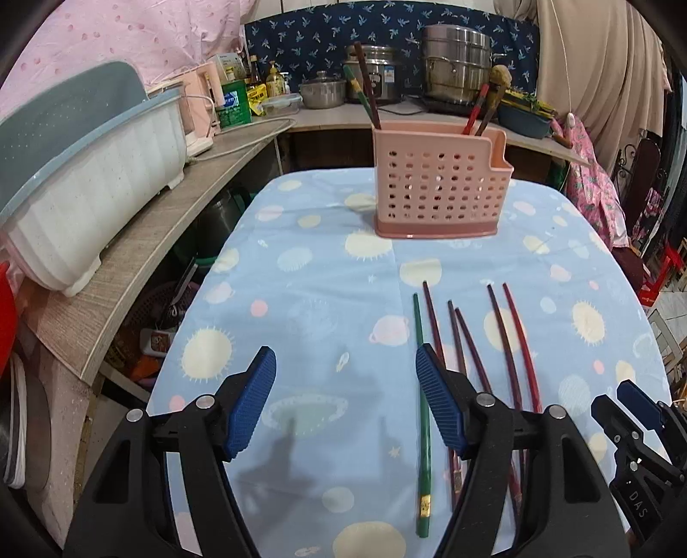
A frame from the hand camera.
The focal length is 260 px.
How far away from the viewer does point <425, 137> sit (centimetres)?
approx. 24.7 centimetres
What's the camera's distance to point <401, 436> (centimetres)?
approx. 18.3 centimetres
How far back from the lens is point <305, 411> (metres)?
approx. 0.204 metres
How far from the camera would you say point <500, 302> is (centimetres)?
approx. 26.0 centimetres
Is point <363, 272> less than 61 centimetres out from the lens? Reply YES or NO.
YES
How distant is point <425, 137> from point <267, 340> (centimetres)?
approx. 27.2 centimetres
